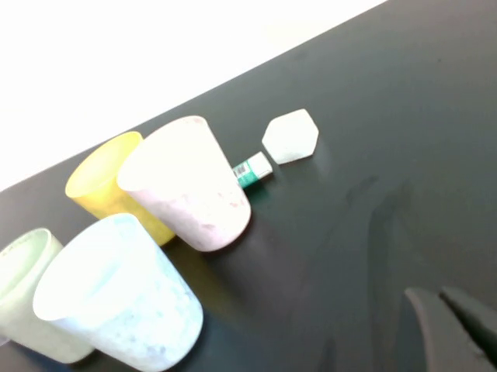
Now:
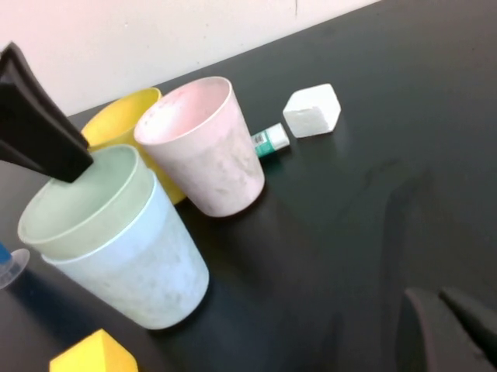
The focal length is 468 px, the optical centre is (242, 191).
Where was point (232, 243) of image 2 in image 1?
[225, 277]
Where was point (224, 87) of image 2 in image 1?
[201, 125]
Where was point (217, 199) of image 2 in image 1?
[205, 234]
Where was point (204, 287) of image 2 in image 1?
[200, 325]
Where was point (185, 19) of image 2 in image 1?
[162, 58]
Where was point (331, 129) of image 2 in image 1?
[311, 153]
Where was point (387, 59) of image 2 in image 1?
[359, 77]
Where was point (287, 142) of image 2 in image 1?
[270, 170]
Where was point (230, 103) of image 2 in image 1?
[208, 141]
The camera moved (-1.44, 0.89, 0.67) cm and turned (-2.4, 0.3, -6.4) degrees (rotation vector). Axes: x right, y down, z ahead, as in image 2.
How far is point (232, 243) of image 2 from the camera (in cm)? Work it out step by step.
In image 1: (225, 277)
Lens distortion: small
Without the rotation = (225, 277) rotated by (2.4, -0.3, 6.4) degrees = (214, 254)
Shift in x = 214 - 232 = -18 px
Pixels from centre = 214 - 242 = -28 px
Depth = (focal length * move right - pixels from centre * move ahead) / shift = (468 * (-1.44) - (-28) * 0.67) / (-18) = (-673.92 - (-18.76)) / (-18) = -655.16 / (-18) = 36.4 cm
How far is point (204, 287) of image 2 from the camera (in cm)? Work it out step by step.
In image 1: (200, 325)
Lens distortion: small
Without the rotation = (200, 325) rotated by (2.4, -0.3, 6.4) degrees = (185, 299)
Shift in x = 185 - 204 = -19 px
Pixels from centre = 185 - 242 = -57 px
Depth = (focal length * move right - pixels from centre * move ahead) / shift = (468 * (-1.44) - (-57) * 0.67) / (-19) = (-673.92 - (-38.19)) / (-19) = -635.73 / (-19) = 33.5 cm
